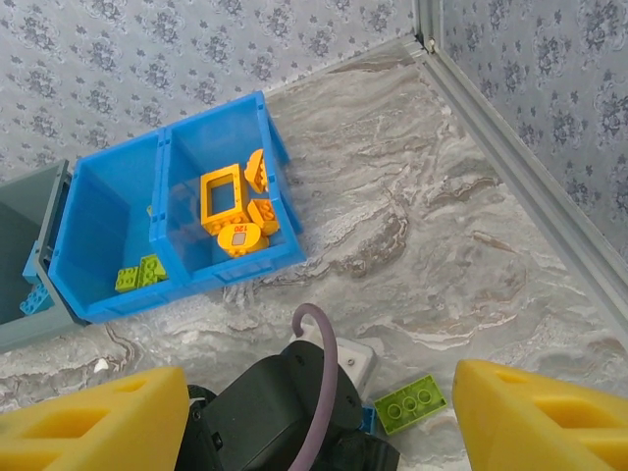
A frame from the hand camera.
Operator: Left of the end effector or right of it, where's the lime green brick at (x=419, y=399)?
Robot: right
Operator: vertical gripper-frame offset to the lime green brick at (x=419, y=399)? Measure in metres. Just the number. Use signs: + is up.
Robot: -0.224
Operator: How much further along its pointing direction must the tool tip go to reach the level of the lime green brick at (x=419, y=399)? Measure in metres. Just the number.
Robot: 0.192
